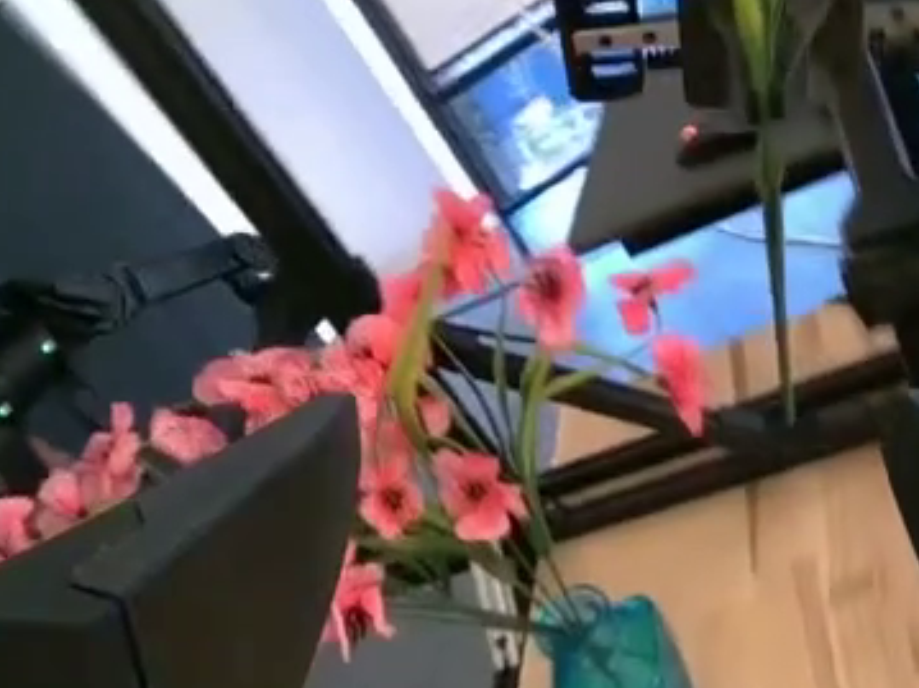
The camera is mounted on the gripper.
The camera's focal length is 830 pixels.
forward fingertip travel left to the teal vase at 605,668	9.9 in
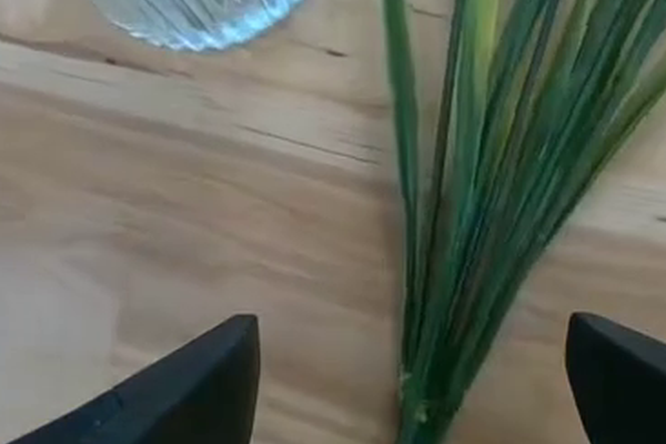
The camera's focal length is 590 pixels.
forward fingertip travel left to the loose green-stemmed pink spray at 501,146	1.0 in
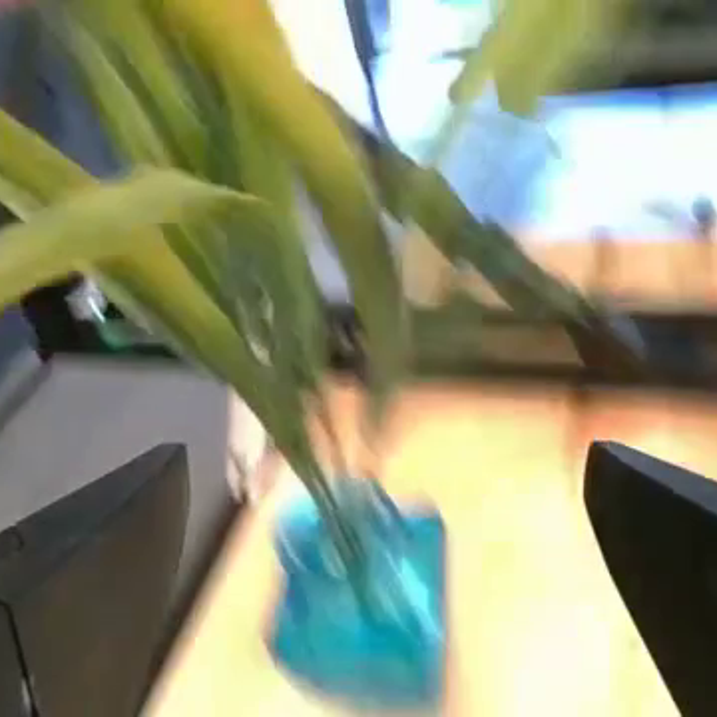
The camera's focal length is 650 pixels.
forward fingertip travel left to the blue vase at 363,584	3.7 in
